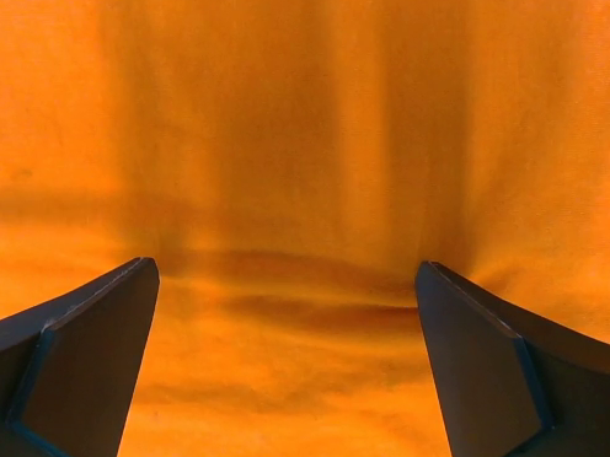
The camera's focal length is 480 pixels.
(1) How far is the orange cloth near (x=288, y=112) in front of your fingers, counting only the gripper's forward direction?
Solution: 3.1 cm.
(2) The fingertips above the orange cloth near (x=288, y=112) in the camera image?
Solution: No.
